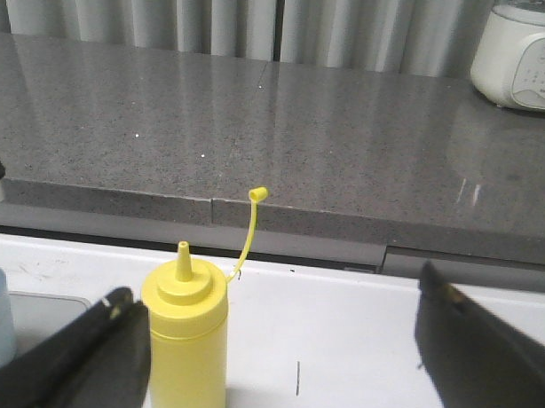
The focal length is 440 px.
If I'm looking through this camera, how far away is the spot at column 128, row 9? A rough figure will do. About 104 cm
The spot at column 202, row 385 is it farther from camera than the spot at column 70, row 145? No
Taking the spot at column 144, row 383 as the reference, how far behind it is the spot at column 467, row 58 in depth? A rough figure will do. About 92 cm
